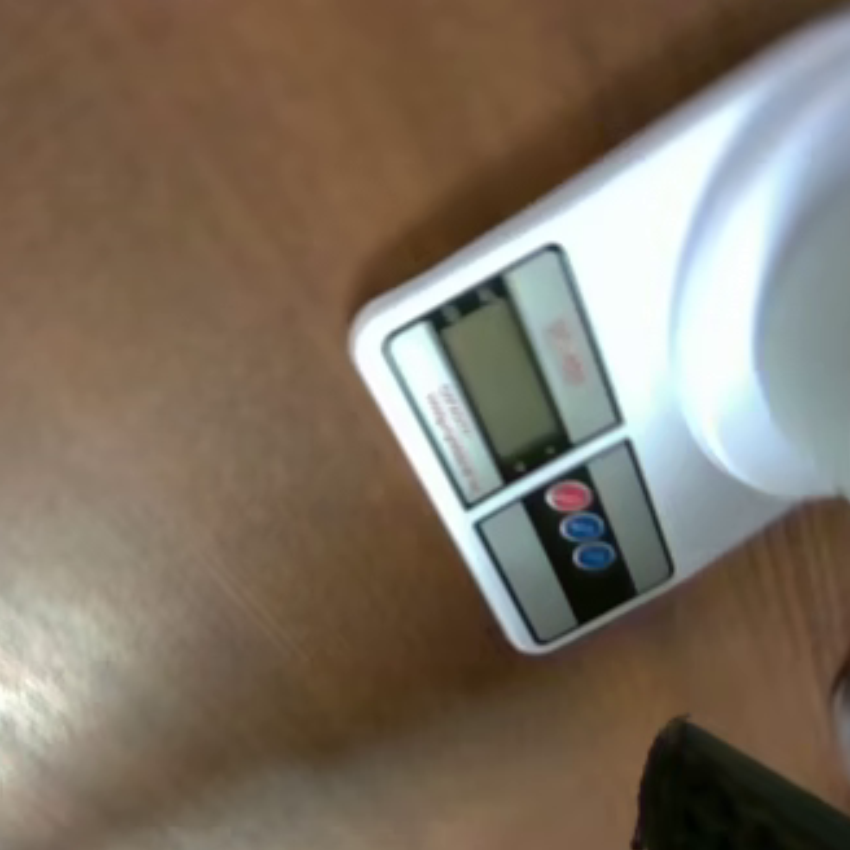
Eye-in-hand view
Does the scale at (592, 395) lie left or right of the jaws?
right
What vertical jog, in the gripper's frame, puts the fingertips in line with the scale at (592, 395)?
2.0 centimeters down
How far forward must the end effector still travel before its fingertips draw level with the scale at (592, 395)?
about 16.6 centimeters
